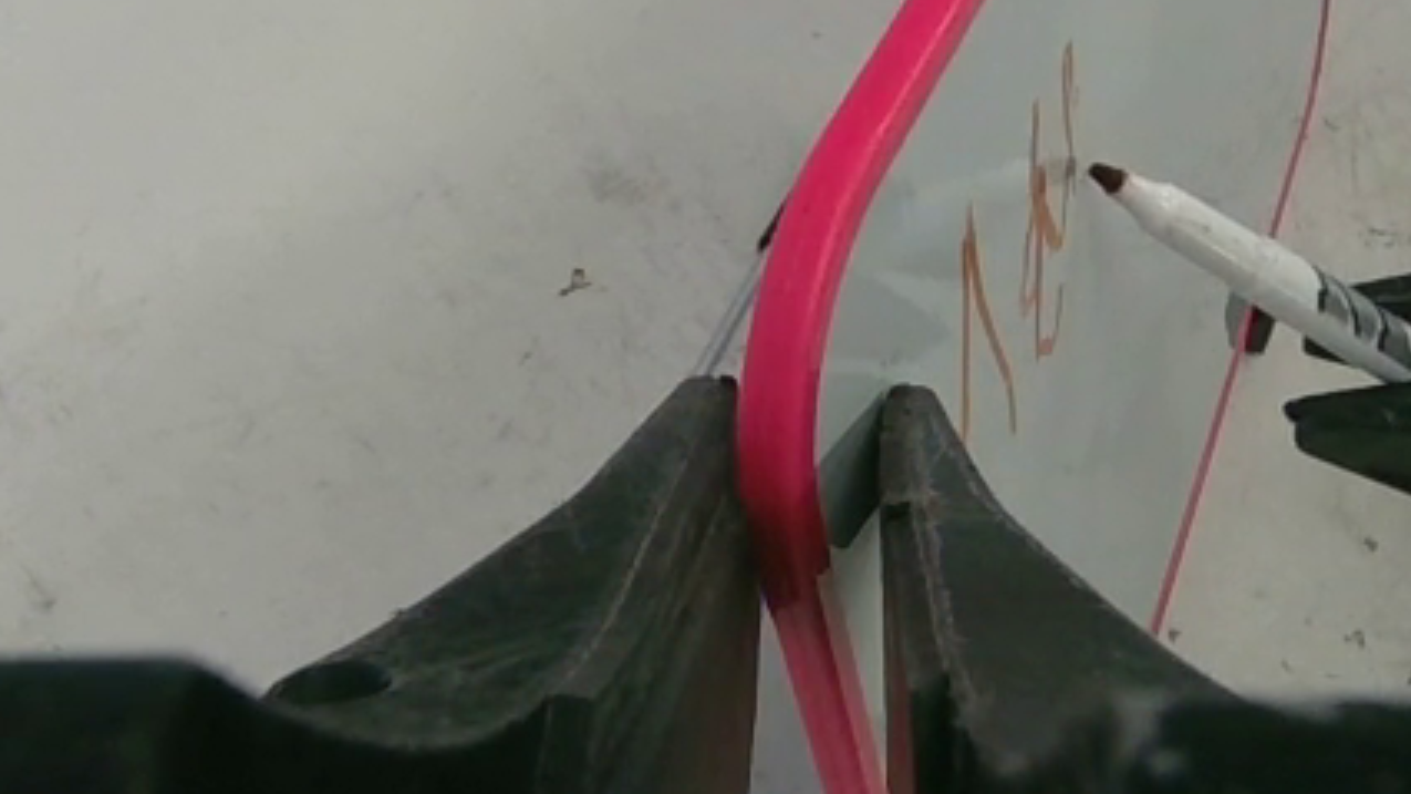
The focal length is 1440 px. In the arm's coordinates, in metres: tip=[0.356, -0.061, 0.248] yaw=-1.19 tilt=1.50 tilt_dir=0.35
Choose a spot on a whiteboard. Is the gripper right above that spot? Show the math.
Whiteboard: pixel (1107, 34)
Where the gripper would land: (809, 414)
Gap right in the picture ≈ 0.043 m
Gap up in the picture ≈ 0.071 m
Picture right, in the arm's axes = (cos(yaw), sin(yaw)) = (cos(-1.19), sin(-1.19)) = (0.372, -0.928)
Picture up, in the arm's axes = (-sin(yaw), cos(yaw)) = (0.928, 0.372)
Move = gap right * picture right + gap up * picture up = 0.043 * (0.372, -0.928) + 0.071 * (0.928, 0.372) = (0.082, -0.013) m
Target = tip + move = (0.356, -0.061) + (0.082, -0.013) = (0.438, -0.074) m
Length of the move = sqrt(0.082^2 + (-0.013)^2) = 0.083 m
Lined up (within 0.02 m)? 0.083 >= 0.02, so no
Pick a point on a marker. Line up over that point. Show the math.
Marker: pixel (1389, 357)
Where the gripper would land: (809, 414)
Gap right in the picture ≈ 0.108 m
Gap up in the picture ≈ 0.047 m
Picture right, in the arm's axes = (cos(yaw), sin(yaw)) = (cos(-1.19), sin(-1.19)) = (0.372, -0.928)
Picture up, in the arm's axes = (-sin(yaw), cos(yaw)) = (0.928, 0.372)
Move = gap right * picture right + gap up * picture up = 0.108 * (0.372, -0.928) + 0.047 * (0.928, 0.372) = (0.084, -0.083) m
Target = tip + move = (0.356, -0.061) + (0.084, -0.083) = (0.440, -0.144) m
Length of the move = sqrt(0.084^2 + (-0.083)^2) = 0.118 m
Lined up before moving (within 0.02 m)? 0.118 >= 0.02, so no
